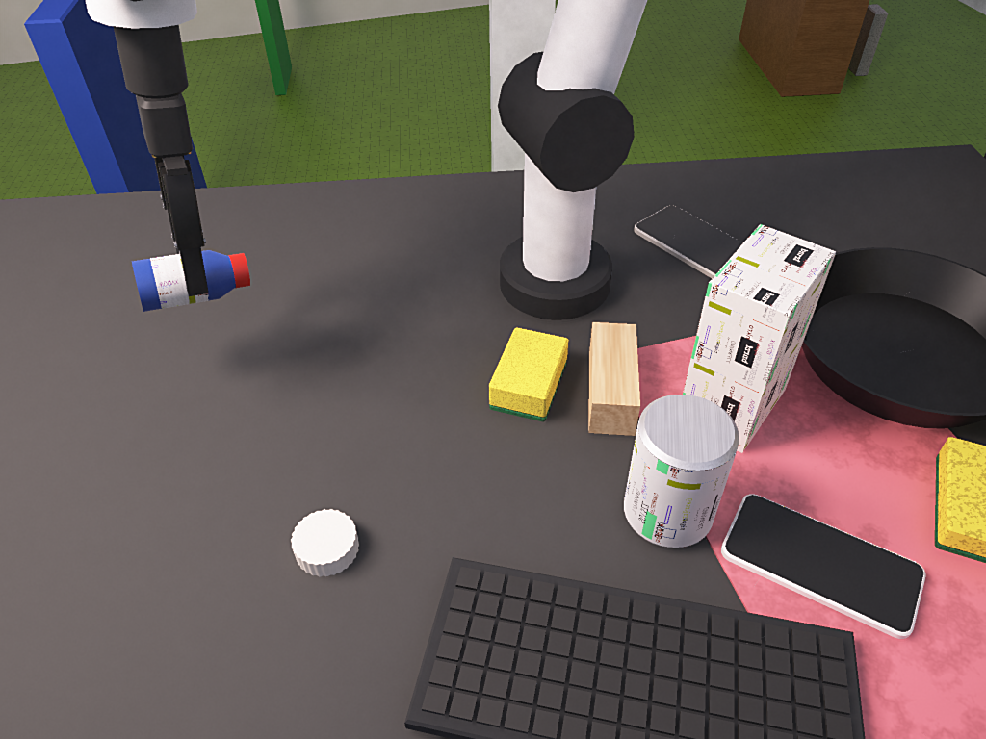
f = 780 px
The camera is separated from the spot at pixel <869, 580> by 24 in.
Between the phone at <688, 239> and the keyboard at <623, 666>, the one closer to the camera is the keyboard.
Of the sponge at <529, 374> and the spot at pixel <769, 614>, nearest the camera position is the spot at pixel <769, 614>.
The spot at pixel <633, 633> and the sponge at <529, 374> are 10 in apart.
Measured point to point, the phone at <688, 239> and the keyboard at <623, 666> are 21 in apart.
